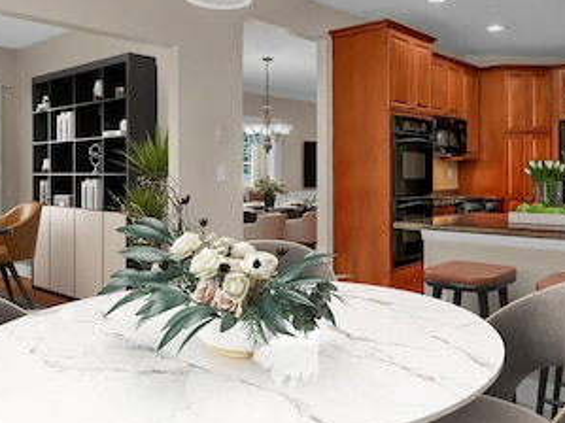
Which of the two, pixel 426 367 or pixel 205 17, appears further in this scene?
pixel 205 17

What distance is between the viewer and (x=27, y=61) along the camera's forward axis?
6.63 meters

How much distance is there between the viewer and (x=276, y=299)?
1.19 m

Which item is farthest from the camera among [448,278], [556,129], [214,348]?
[556,129]

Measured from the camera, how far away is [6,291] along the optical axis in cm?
578

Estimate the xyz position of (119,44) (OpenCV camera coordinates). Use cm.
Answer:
(-148, -156, 544)

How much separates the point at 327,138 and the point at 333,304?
11.3ft

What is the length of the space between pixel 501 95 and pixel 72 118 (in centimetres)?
457

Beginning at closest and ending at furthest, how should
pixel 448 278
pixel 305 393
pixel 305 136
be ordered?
pixel 305 393
pixel 448 278
pixel 305 136

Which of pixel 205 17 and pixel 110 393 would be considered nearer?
pixel 110 393

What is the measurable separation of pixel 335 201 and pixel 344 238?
337 millimetres

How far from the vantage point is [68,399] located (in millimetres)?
1069

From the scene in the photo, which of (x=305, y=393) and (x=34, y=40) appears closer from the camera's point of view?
(x=305, y=393)

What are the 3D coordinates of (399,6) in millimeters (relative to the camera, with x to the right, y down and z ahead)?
(1033, -1795, 4904)

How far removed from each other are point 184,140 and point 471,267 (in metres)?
2.02

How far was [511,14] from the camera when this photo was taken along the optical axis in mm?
5037

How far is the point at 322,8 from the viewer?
4846 millimetres

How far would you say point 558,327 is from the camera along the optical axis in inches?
61.3

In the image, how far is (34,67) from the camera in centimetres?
652

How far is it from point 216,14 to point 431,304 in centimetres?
294

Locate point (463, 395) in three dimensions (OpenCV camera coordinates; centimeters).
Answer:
(33, 33, 104)

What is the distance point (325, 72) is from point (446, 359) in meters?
4.10

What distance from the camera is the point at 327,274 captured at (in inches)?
80.3
